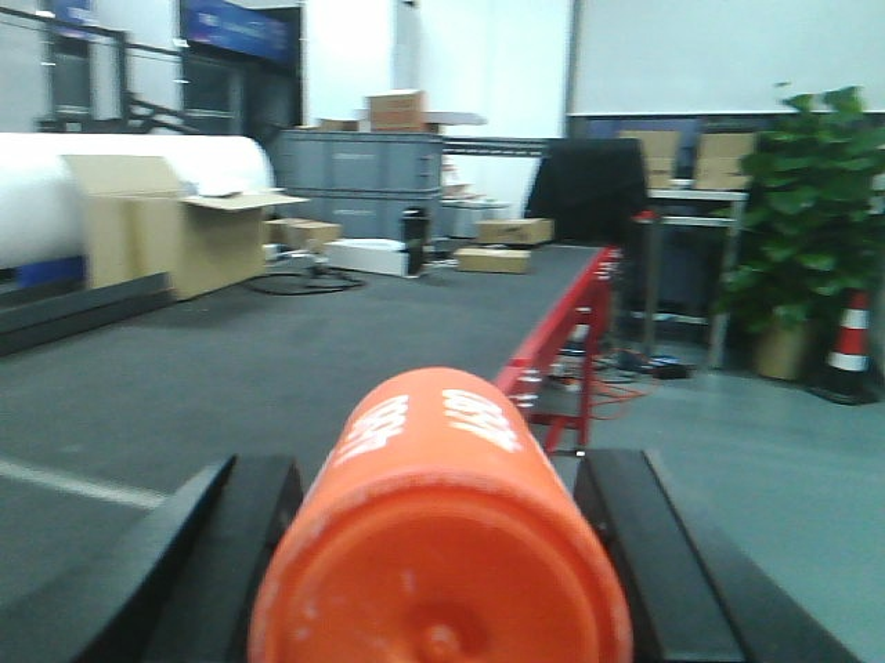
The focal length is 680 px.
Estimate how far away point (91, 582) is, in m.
0.08
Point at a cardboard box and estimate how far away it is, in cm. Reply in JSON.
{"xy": [520, 231], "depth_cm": 272.7}
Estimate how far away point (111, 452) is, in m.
0.84
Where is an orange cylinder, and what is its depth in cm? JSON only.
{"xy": [437, 544], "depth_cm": 8.6}
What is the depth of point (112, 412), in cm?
97.2
